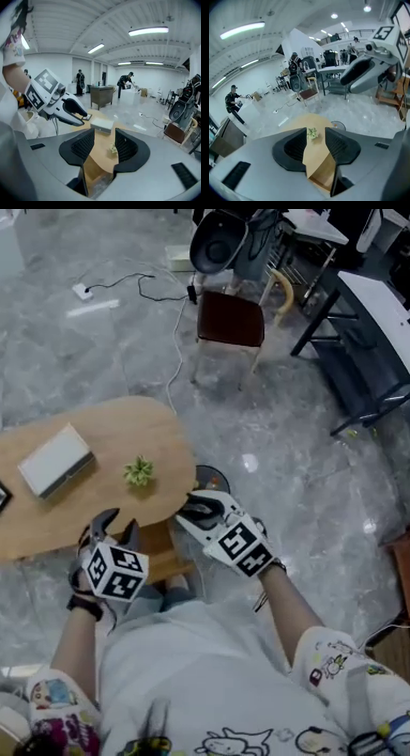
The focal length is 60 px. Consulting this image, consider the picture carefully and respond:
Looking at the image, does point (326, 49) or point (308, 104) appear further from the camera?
point (326, 49)

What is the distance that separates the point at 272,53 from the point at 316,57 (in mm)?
3132

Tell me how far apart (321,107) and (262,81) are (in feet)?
16.562

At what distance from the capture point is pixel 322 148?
1.136ft

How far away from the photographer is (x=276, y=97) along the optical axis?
9.749ft

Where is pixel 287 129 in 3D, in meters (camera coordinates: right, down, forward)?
(-0.231, 0.302, 0.574)

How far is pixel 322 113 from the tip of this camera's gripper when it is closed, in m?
1.170

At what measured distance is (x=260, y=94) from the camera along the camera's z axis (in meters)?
3.973

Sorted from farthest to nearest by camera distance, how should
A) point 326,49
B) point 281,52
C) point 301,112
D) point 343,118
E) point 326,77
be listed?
1. point 326,49
2. point 281,52
3. point 326,77
4. point 301,112
5. point 343,118

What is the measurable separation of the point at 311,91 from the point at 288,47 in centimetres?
246.1

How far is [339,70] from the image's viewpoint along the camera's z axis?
1.087 metres

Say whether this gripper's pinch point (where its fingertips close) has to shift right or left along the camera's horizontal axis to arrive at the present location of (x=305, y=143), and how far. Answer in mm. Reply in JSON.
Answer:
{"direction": "left", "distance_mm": 26}

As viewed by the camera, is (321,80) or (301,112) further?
(321,80)

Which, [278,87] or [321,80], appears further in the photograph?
[278,87]

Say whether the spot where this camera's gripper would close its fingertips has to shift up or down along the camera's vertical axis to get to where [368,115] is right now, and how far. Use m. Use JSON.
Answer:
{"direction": "down", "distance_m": 0.233}

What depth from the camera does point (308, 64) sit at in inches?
83.73

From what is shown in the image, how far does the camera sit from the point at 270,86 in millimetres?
4414

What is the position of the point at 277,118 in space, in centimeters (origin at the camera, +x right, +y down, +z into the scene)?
(-88.4, 48.9, 151.0)

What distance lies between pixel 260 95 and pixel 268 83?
43.17 inches

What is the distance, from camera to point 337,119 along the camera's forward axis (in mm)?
996

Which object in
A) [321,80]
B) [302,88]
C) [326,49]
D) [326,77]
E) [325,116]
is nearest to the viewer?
[325,116]

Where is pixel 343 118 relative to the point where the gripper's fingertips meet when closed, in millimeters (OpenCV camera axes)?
(603, 282, 856)

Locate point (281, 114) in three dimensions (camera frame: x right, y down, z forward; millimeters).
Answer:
(-785, 404, 1589)

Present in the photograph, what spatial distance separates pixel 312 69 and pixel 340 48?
5243 millimetres

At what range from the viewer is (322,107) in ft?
4.642

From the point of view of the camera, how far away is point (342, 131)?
0.072 meters

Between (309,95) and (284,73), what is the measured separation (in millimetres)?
2868
